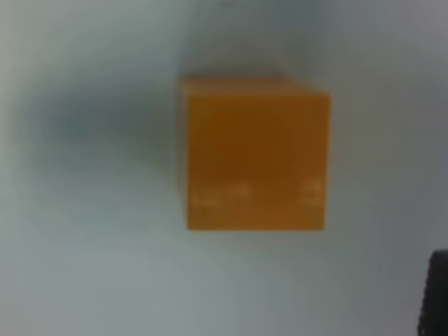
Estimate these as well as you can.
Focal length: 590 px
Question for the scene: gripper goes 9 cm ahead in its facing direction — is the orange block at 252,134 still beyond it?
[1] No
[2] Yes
1
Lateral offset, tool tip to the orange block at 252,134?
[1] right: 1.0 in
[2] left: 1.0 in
1
